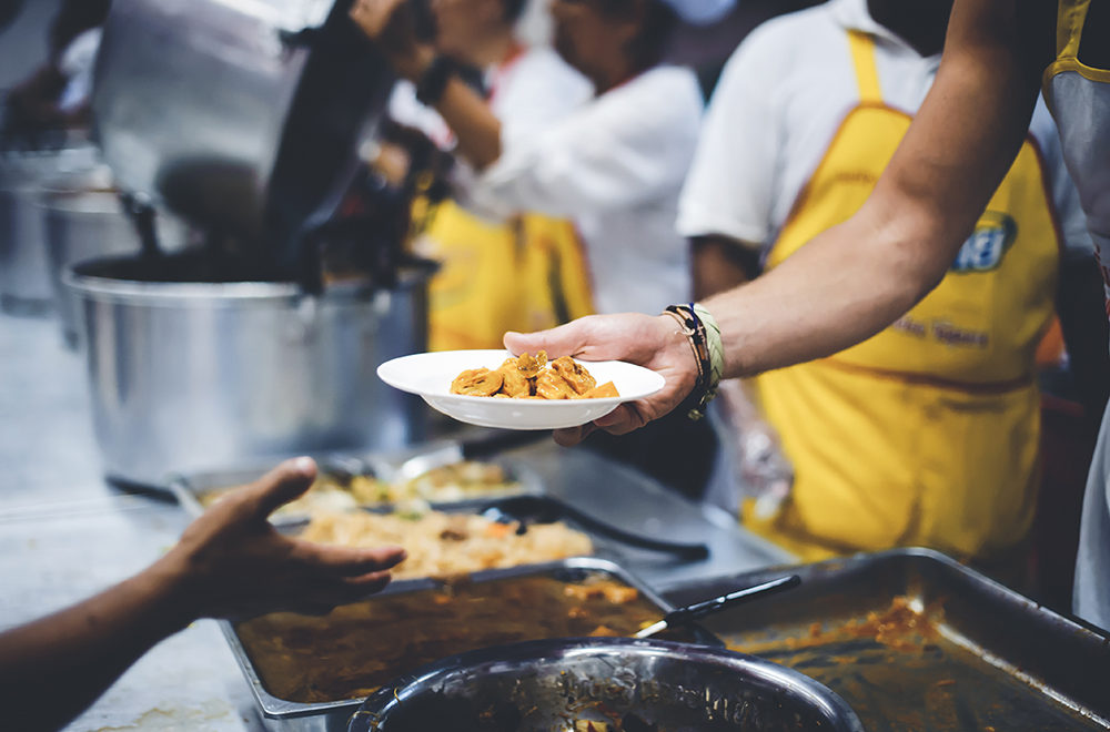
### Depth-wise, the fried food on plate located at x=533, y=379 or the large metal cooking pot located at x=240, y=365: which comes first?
the fried food on plate

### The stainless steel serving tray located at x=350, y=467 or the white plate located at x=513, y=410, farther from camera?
the stainless steel serving tray

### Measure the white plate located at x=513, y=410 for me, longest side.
0.22 metres

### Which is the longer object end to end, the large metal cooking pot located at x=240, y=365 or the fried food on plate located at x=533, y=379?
the large metal cooking pot

